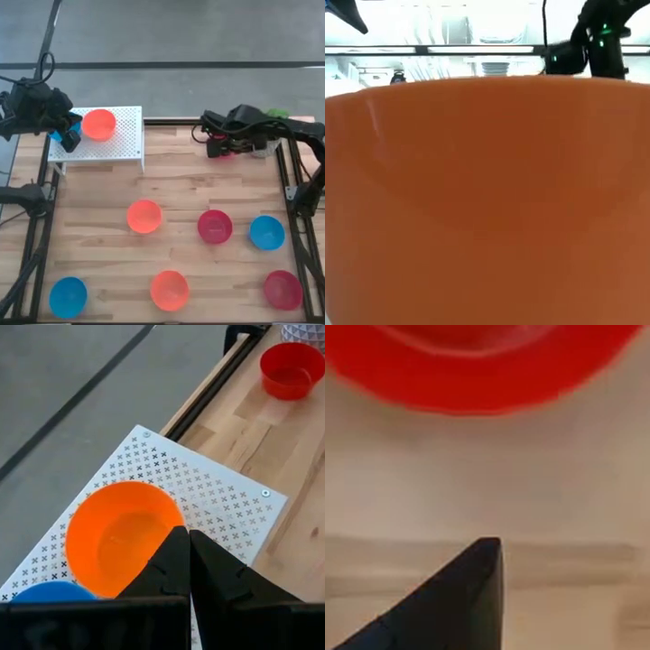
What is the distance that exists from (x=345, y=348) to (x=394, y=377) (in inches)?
0.62

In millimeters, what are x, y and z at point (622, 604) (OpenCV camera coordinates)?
(52, 45, 236)

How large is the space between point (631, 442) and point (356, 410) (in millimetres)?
97

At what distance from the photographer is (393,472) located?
0.220m

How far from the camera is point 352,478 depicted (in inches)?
8.64

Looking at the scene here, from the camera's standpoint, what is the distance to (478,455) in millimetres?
220

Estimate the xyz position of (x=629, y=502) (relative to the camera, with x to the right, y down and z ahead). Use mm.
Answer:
(53, 5, 228)

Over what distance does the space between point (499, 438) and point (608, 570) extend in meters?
0.065

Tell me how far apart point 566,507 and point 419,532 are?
2.10 inches

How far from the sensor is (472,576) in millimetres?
90

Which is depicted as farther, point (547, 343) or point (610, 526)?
point (610, 526)

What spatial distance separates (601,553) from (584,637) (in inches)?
1.34

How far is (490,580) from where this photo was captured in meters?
0.090

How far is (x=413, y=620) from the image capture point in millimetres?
76

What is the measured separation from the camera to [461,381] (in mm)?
190

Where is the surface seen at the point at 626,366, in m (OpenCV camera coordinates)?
(0.050, -0.043, 0.217)

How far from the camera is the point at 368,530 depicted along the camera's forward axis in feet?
0.735

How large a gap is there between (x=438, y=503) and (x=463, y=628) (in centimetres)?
14.9

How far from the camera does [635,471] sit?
22.5 centimetres
